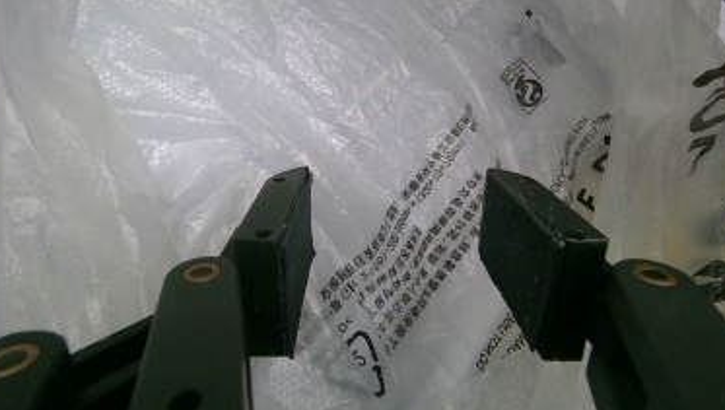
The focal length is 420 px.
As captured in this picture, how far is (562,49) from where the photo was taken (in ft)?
0.683

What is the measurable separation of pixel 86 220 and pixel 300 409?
0.066 meters

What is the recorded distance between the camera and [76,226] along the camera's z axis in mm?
91

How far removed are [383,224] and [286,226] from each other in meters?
0.057

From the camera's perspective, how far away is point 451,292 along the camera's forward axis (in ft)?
0.440

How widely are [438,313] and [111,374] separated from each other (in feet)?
0.298

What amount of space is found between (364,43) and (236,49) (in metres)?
0.048

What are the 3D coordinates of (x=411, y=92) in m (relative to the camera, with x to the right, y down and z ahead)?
(0.018, -0.041, 0.153)

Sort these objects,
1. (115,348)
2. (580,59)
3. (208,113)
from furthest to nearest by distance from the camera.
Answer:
(580,59) > (208,113) > (115,348)

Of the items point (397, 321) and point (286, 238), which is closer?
point (286, 238)

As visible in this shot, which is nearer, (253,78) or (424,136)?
(253,78)

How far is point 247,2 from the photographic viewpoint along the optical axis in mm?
131

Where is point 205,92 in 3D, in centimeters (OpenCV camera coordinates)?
(-4.3, -3.1, 11.5)

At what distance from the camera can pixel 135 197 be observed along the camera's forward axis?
0.323ft

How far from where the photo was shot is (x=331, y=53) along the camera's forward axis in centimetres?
14.1

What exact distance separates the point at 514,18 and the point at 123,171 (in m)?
0.180

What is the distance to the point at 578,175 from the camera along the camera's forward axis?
186 millimetres

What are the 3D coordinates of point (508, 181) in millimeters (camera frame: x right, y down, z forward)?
(32, -5, 94)

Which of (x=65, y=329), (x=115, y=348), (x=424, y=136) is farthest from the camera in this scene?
(x=424, y=136)

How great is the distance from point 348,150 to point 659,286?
0.291 feet

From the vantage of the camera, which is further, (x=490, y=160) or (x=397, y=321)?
(x=490, y=160)

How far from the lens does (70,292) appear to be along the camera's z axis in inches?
3.45

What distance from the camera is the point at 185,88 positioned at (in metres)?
0.112
